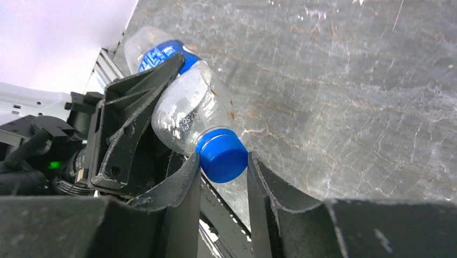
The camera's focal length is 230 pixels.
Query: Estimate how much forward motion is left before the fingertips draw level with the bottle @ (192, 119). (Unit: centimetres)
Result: ~2.5 centimetres
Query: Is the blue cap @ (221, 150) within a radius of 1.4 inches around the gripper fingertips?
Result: yes
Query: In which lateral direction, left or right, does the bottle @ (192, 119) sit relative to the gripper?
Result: left
